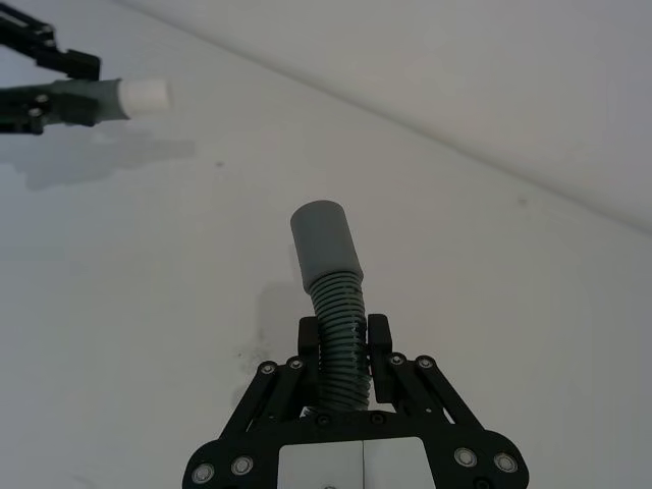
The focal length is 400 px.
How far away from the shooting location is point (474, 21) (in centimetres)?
33.2

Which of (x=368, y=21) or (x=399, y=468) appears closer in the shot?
(x=399, y=468)

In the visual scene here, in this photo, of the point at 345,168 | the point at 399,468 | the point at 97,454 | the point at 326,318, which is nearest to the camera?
the point at 399,468

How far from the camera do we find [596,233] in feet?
1.05

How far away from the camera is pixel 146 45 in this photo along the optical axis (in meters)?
0.41

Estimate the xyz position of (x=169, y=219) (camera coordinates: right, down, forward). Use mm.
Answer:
(-110, -17, 277)

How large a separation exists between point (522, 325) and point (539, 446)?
0.242ft

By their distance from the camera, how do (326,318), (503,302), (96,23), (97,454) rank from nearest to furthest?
(326,318), (97,454), (503,302), (96,23)

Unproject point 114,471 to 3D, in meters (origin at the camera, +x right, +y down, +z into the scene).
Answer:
(-0.105, 0.111, 0.194)

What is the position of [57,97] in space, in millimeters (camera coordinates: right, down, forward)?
(-157, -86, 230)

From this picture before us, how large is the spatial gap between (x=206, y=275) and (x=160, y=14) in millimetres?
366

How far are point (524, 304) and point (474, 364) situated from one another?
0.201 feet

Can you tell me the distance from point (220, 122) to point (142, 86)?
97 mm

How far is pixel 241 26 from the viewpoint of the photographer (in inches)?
17.26

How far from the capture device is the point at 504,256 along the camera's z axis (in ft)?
0.97

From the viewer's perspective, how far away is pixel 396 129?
14.50 inches

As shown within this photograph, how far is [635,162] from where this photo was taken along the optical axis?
343 mm

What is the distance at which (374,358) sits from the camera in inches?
6.11

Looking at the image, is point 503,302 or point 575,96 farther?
point 575,96

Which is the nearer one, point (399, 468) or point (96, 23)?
point (399, 468)

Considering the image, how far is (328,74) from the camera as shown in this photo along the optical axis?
1.376 feet

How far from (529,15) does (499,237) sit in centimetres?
17.6

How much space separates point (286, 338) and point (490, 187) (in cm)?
21.4
